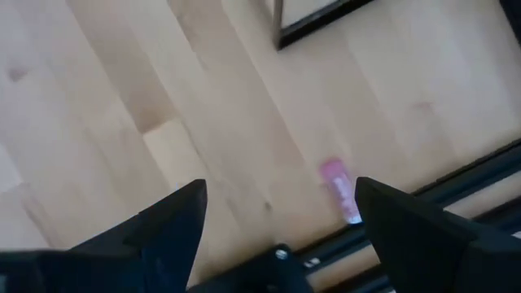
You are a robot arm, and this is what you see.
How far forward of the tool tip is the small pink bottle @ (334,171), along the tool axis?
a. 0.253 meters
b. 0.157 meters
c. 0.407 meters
b
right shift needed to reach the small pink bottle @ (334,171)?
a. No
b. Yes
b
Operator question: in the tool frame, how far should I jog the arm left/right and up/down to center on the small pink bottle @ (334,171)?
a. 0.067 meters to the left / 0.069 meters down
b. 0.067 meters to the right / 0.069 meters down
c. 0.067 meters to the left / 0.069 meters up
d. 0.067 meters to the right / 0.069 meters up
b
